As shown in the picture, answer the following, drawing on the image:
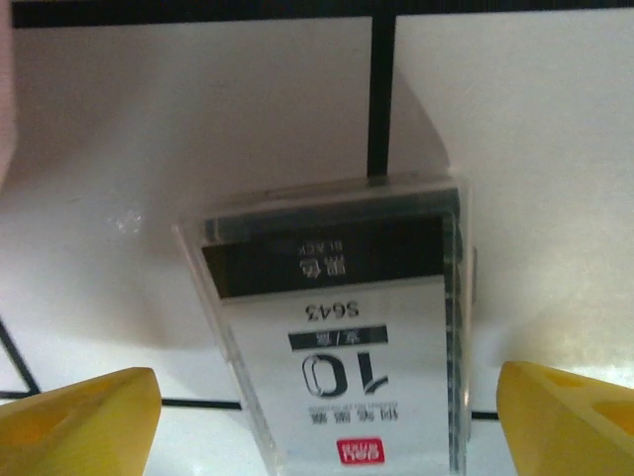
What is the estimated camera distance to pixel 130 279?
9.4 centimetres

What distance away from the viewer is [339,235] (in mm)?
74

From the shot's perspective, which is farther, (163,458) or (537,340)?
(163,458)

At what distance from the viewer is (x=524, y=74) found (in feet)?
0.217

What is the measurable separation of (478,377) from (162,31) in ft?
0.345

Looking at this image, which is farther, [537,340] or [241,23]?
[537,340]

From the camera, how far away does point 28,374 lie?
114 mm

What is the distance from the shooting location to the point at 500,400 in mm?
92

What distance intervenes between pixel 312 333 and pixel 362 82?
0.170 feet

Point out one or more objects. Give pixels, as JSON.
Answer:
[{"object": "small clear plastic box", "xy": [337, 328]}]

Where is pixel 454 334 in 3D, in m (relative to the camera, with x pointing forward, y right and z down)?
(0.083, 0.029, 0.020)

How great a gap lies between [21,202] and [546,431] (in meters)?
0.119

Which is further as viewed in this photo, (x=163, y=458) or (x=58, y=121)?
(x=163, y=458)

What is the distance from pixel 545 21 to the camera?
62mm

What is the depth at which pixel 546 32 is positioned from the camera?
63 mm

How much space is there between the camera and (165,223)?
0.282ft

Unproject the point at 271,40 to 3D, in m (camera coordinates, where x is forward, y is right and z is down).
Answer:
(0.067, -0.008, -0.035)

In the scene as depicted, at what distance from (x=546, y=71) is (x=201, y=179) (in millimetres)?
66
